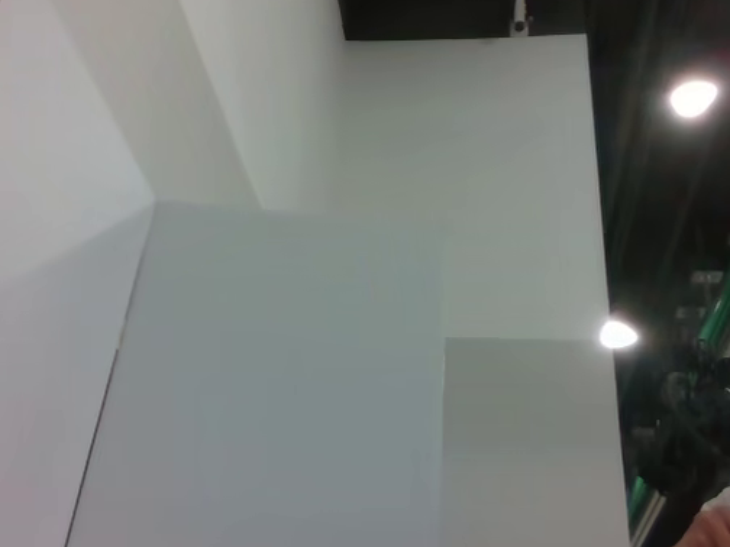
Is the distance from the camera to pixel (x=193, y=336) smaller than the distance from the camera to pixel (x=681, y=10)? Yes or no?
yes
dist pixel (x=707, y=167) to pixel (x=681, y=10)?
approximately 105 cm
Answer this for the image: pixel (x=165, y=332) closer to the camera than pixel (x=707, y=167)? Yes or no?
yes
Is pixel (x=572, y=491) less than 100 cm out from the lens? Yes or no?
no
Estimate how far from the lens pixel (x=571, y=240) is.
approximately 226 cm
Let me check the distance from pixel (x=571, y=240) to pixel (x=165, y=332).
approximately 144 cm
